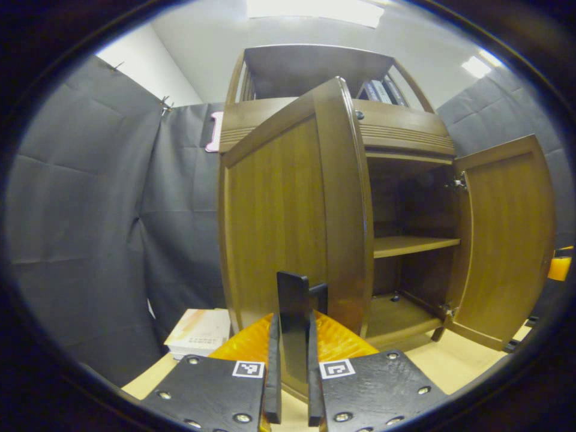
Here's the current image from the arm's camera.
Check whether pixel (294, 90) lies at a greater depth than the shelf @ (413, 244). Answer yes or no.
yes
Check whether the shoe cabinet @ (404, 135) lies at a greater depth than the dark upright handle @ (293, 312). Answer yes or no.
yes
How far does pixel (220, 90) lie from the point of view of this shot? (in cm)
220.6 cm
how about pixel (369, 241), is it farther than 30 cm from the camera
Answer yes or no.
no
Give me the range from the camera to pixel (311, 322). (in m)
0.111 m
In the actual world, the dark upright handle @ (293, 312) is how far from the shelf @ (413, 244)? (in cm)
38.7 cm
